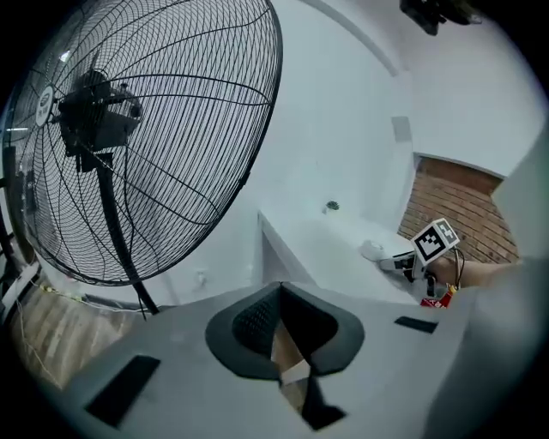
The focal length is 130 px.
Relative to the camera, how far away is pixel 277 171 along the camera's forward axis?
1.823ft

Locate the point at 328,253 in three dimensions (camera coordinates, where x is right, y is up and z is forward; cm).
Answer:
(14.1, -9.3, 33.7)

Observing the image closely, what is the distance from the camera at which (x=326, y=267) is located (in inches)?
11.00

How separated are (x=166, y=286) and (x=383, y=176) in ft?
5.507

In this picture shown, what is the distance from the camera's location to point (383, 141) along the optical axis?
71.2 cm

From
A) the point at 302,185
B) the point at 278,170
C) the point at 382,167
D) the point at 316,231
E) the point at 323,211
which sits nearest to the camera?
the point at 316,231

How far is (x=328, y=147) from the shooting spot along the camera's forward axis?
592mm

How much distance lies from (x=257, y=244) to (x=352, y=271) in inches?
18.09

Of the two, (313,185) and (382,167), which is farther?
(382,167)

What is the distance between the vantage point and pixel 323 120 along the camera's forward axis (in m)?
0.526

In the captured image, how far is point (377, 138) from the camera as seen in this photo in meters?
0.681

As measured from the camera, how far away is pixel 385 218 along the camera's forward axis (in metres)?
0.920

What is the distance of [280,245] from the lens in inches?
14.93

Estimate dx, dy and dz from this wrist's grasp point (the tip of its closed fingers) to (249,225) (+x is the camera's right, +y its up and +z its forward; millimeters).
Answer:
(-139, 27, 493)

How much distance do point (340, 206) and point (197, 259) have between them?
0.873 meters

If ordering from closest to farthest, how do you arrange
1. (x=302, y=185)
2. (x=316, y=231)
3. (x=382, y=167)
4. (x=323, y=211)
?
(x=316, y=231)
(x=302, y=185)
(x=323, y=211)
(x=382, y=167)

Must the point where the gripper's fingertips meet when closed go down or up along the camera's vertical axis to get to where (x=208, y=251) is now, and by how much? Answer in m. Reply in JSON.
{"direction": "down", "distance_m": 0.103}

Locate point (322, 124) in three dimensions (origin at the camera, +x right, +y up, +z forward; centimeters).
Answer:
(22.1, 46.5, 53.2)

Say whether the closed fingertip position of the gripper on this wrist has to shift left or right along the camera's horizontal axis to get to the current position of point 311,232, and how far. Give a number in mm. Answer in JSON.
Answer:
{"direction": "right", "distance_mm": 115}

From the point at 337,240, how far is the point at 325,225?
134mm

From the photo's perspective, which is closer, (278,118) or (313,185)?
(278,118)

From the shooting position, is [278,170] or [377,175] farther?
[377,175]

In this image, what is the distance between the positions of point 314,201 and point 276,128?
16.15 inches

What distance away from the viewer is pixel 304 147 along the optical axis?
55.0 cm

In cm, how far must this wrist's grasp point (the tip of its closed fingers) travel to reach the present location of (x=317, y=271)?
18.2

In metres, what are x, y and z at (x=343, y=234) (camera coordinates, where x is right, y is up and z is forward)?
(0.262, -0.059, 0.475)

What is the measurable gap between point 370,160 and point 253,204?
82.8 centimetres
